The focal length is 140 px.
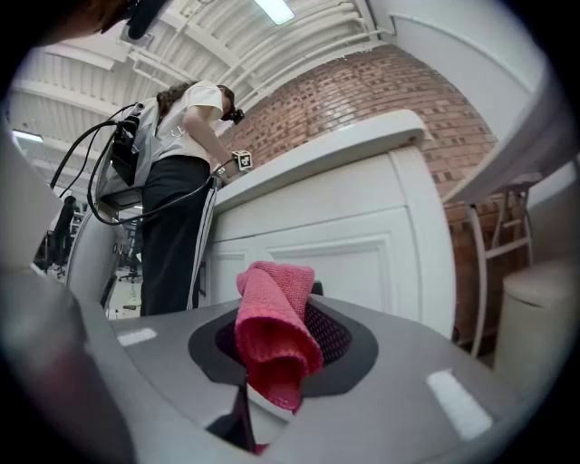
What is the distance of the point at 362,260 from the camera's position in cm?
18.7

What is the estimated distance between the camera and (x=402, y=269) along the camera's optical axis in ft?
0.494

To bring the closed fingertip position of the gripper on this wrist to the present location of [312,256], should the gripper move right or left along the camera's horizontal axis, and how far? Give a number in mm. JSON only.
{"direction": "right", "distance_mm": 46}

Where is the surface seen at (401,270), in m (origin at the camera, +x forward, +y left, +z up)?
(0.152, -0.151, -0.055)

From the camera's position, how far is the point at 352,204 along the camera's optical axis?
20.4cm

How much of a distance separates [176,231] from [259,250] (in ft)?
0.701

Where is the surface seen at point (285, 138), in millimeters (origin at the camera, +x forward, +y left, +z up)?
(973, 39, 730)

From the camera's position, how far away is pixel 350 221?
0.660 ft

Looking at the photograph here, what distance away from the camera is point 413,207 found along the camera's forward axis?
5.95 inches

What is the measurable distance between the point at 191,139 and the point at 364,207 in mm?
511

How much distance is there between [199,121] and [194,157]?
12.3 cm

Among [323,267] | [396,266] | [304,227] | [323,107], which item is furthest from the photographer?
[323,107]

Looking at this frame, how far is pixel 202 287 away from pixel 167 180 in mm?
373

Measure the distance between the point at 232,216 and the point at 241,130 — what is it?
162.4cm

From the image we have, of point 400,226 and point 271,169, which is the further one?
point 271,169

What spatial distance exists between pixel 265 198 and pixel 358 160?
0.208 m

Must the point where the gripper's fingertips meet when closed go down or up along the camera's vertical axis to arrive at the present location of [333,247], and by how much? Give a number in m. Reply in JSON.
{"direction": "up", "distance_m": 0.024}

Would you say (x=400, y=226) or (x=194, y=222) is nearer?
(x=400, y=226)

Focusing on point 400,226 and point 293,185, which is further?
point 293,185

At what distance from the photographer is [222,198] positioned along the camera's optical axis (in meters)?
0.352

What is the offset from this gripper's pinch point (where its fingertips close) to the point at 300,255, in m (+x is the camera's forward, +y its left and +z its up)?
(0.137, -0.026, 0.007)

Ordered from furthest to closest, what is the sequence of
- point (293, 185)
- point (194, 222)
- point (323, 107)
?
point (323, 107)
point (194, 222)
point (293, 185)

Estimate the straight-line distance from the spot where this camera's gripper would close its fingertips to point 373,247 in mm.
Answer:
149

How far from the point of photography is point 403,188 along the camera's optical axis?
0.529 ft

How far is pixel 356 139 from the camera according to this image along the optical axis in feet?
0.572

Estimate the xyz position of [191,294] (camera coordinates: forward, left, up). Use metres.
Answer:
(0.290, 0.254, -0.169)

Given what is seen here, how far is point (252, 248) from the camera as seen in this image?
1.027 ft
